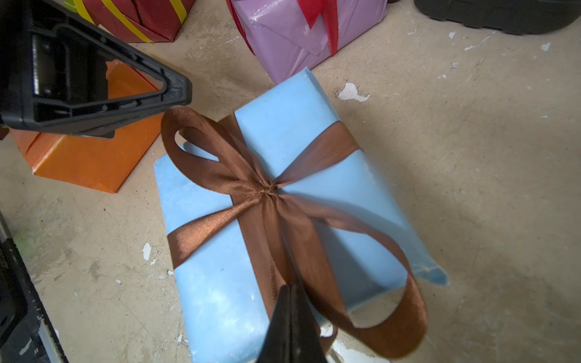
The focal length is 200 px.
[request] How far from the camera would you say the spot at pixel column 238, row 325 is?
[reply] ~10.1 cm
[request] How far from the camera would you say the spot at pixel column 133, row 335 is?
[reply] ~20.0 cm
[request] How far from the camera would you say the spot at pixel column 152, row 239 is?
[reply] ~22.8 cm
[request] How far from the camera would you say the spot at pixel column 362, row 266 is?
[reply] ~9.3 cm
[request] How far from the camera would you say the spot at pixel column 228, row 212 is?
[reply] ~11.8 cm
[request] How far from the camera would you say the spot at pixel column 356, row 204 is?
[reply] ~10.1 cm
